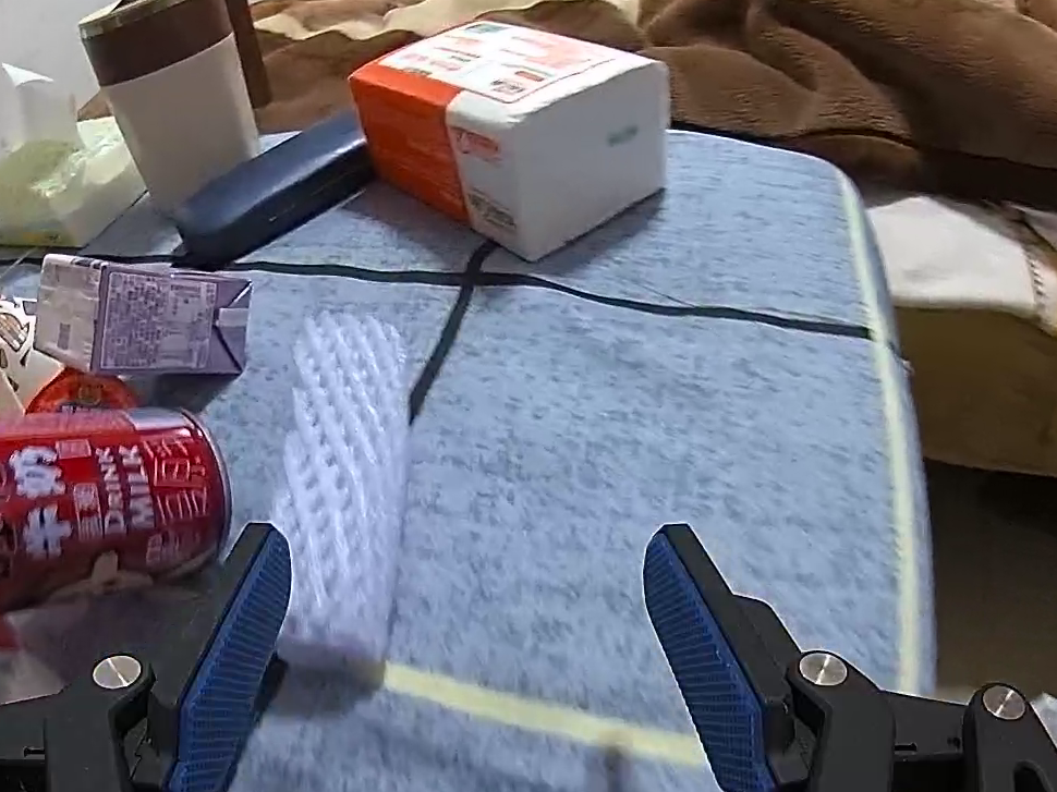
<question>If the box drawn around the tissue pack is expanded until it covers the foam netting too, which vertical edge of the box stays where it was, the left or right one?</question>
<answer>Right.</answer>
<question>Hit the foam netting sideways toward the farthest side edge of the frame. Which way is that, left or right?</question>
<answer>Right.</answer>
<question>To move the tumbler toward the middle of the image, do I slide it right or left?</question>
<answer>Right.</answer>
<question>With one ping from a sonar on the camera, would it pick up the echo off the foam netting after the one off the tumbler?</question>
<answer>No.</answer>
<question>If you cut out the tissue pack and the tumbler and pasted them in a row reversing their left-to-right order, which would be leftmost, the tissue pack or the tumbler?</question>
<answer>The tissue pack.</answer>
